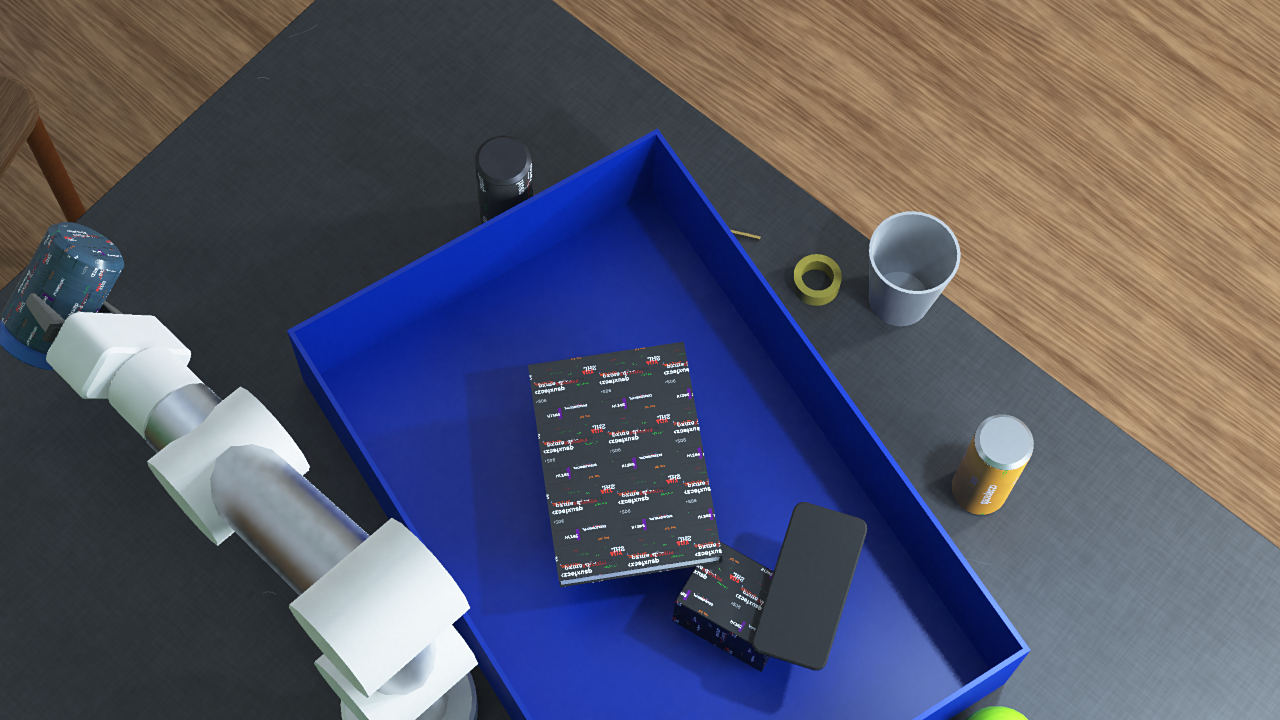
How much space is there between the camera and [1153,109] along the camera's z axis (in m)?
3.121

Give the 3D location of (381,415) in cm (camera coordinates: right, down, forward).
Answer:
(-24.7, 5.3, 199.2)

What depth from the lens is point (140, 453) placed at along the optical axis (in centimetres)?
197.4

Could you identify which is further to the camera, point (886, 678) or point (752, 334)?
point (752, 334)

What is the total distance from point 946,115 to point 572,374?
4.381 ft

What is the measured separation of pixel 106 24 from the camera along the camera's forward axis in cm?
313.2

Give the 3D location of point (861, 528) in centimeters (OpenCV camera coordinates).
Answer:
(19.7, 15.0, 185.7)

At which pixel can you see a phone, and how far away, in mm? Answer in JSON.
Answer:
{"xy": [809, 586], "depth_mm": 1847}

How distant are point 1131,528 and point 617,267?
0.555m

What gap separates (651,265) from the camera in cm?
206.0

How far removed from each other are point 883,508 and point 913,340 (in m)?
0.187

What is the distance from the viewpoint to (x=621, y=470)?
189.4 centimetres

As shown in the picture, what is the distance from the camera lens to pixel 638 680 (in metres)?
1.899

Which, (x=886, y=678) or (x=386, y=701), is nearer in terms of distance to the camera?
(x=386, y=701)

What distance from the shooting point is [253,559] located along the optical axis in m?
1.937

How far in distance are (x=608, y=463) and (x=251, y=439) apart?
0.340 metres

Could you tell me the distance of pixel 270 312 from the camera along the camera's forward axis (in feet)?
6.672

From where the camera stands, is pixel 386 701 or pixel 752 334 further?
pixel 752 334
